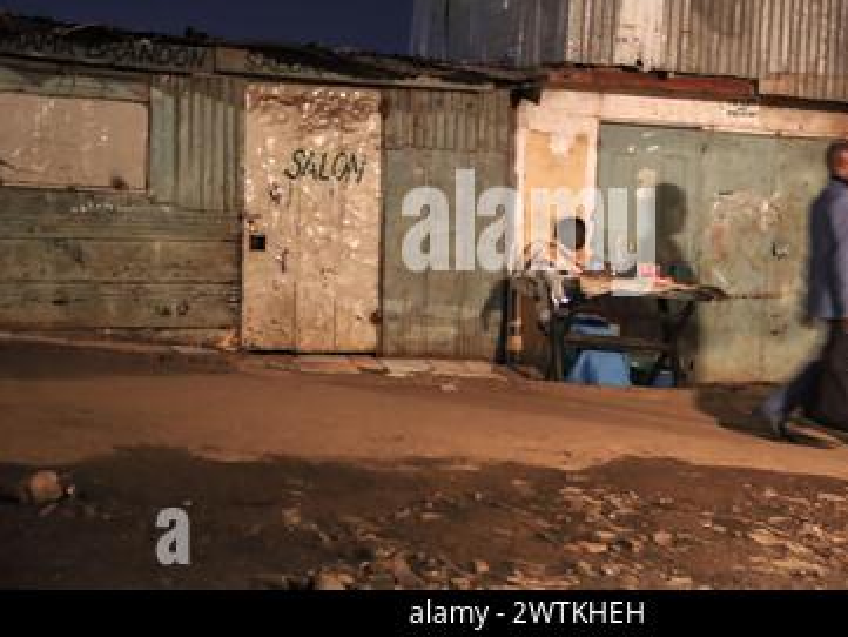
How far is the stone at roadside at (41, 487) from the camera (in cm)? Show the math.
Edge pixels: (21, 488), (66, 488)
Physical size ≈ 19.3 cm
Size in the image = 66 − 21 = 45 px
Focal length ≈ 1100 px
Distance from the camera = focal length × physical size ÷ size in the image = 1100 × 19.3 ÷ 45 = 471.8 cm
